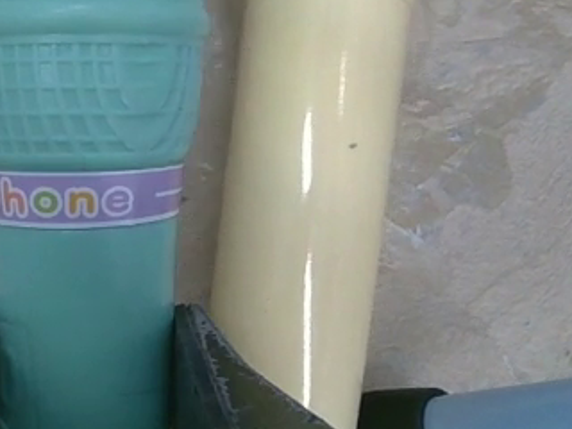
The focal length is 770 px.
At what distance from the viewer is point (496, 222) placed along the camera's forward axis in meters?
0.201

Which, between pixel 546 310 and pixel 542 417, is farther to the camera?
pixel 546 310

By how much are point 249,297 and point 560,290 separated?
8.6 centimetres

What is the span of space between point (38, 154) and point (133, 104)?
0.016 meters

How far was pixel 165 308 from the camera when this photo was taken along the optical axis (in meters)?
0.127

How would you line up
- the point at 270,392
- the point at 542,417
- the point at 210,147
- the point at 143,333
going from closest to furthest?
the point at 270,392 → the point at 143,333 → the point at 542,417 → the point at 210,147

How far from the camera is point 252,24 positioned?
0.553 feet

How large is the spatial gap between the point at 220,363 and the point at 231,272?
52 mm

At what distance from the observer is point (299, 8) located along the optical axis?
16.2 cm

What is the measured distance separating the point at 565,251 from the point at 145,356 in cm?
12.0

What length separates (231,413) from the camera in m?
0.091

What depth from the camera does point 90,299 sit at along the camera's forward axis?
11.6 cm

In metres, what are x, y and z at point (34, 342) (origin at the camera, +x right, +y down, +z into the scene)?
(-0.039, 0.020, 0.117)

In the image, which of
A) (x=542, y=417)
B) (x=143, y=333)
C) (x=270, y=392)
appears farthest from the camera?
(x=542, y=417)

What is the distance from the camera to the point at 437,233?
0.197 meters

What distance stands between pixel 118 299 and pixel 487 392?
3.10 inches

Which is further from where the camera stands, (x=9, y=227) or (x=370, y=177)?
(x=370, y=177)

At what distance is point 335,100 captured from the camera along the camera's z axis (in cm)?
15.7

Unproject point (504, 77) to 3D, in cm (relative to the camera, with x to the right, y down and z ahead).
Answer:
(5.2, -3.4, 20.4)

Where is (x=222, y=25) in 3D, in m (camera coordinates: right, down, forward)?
(-0.016, -0.046, 0.190)

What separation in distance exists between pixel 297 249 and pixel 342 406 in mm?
33

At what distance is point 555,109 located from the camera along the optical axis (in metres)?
0.206

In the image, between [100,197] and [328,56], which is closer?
[100,197]
